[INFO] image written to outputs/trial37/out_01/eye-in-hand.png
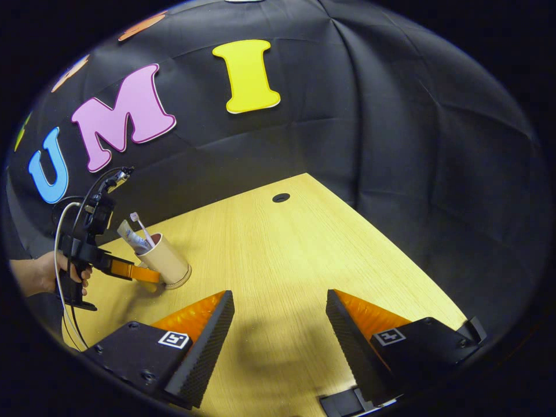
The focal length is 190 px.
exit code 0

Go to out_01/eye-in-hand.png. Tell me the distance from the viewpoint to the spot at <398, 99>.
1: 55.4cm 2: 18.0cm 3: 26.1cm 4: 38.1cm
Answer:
4
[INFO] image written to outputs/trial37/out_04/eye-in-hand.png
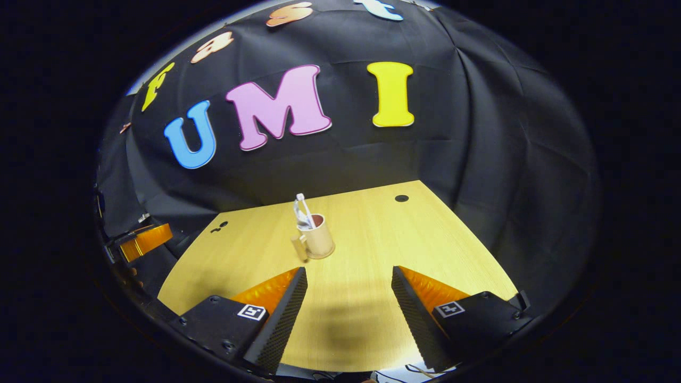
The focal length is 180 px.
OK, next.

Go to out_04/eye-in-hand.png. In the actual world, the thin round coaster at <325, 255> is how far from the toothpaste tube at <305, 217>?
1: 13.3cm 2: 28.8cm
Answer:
1
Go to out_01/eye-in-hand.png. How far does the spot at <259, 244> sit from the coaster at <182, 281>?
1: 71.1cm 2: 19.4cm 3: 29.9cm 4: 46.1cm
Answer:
2
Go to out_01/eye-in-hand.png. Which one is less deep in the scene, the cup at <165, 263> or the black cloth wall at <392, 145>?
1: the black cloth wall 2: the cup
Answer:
2
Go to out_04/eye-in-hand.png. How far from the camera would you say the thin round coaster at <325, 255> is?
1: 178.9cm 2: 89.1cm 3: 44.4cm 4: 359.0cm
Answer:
3
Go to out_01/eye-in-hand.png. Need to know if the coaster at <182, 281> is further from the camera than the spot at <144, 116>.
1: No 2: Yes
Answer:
1
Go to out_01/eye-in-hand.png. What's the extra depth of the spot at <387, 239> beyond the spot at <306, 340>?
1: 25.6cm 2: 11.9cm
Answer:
2
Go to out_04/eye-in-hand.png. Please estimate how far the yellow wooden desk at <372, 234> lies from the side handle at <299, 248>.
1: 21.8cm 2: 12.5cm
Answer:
1
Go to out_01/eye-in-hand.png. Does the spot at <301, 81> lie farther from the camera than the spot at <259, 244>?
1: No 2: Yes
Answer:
2
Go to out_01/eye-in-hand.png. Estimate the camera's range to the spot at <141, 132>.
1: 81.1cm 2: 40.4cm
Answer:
2
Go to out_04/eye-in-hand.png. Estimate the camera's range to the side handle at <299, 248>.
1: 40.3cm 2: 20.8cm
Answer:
1
